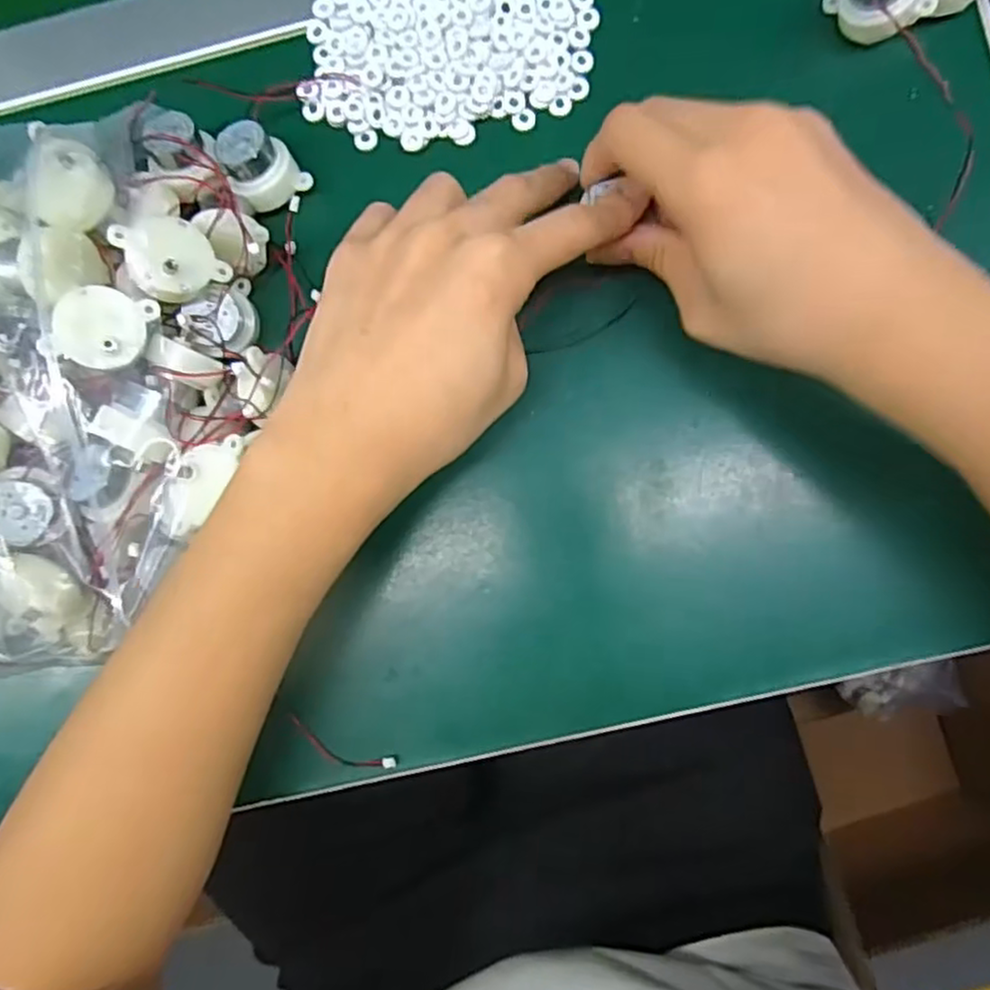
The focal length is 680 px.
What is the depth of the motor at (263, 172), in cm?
30.7
